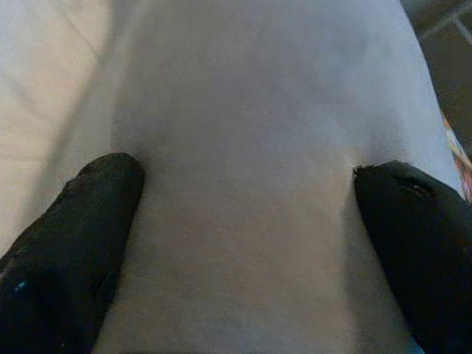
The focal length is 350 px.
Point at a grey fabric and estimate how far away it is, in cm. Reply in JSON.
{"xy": [273, 72], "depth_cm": 10.2}
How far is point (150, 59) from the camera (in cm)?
11.5
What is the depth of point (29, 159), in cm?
18.8
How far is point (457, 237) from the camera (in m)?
0.065
